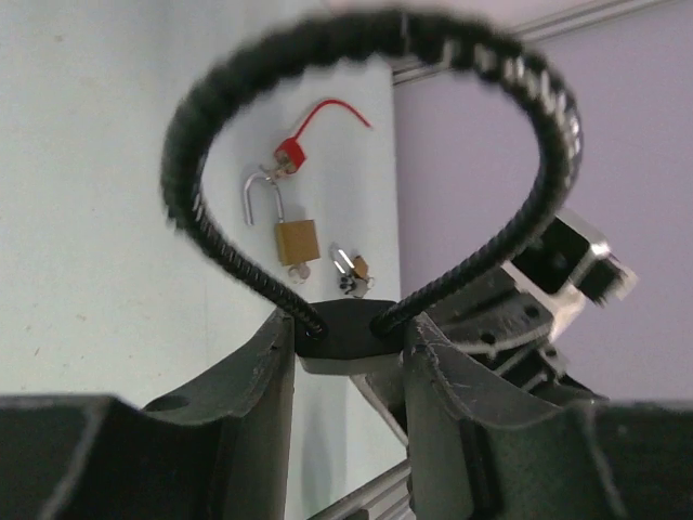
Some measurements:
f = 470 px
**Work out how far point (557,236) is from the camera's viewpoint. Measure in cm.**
26.4 cm

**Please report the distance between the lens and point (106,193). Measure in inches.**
14.9 in

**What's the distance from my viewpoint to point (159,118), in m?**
0.427 m

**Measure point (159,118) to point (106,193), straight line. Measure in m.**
0.093 m

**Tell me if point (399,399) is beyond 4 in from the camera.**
yes

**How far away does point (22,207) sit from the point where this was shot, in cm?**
32.6 cm

